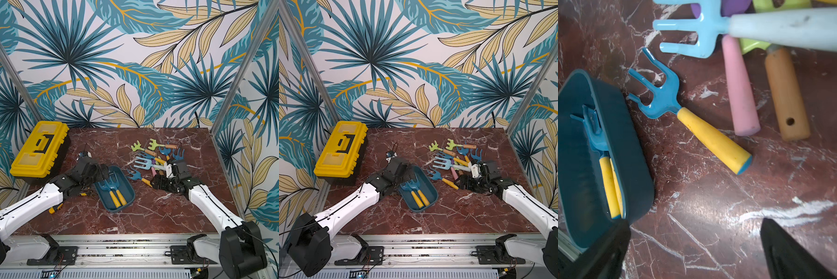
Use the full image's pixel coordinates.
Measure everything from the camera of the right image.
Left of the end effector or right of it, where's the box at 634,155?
left
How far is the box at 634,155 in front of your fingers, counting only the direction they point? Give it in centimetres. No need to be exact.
approx. 14 centimetres
